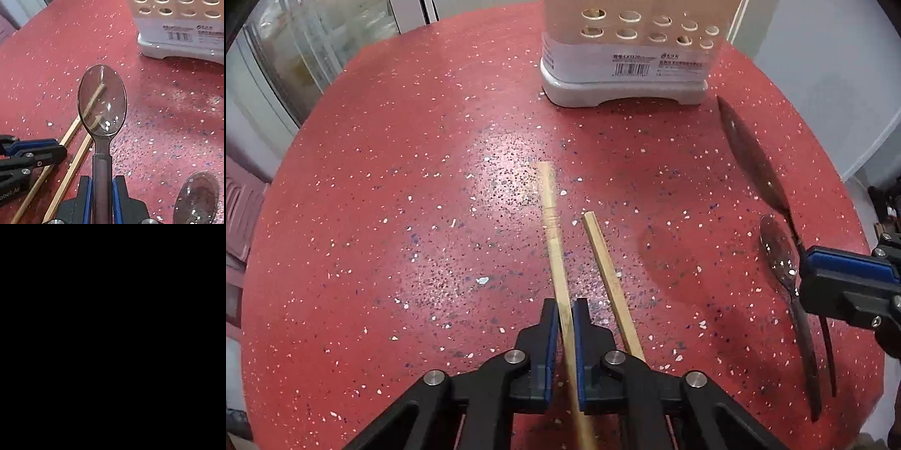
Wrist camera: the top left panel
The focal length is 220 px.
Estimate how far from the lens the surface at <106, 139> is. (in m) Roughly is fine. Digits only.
0.13
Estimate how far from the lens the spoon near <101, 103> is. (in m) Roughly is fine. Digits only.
0.14
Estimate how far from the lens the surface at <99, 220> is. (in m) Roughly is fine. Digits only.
0.10
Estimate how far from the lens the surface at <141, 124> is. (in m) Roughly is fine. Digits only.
0.21
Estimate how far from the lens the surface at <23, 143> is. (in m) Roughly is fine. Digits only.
0.19
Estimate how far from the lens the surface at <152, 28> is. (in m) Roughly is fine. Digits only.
0.23
